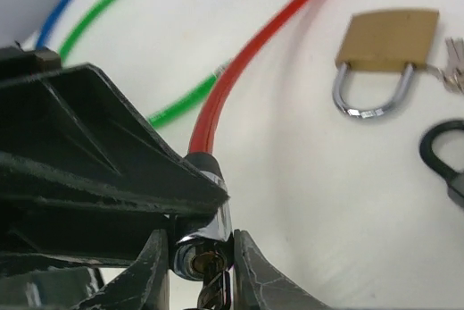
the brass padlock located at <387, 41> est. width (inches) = 2.4
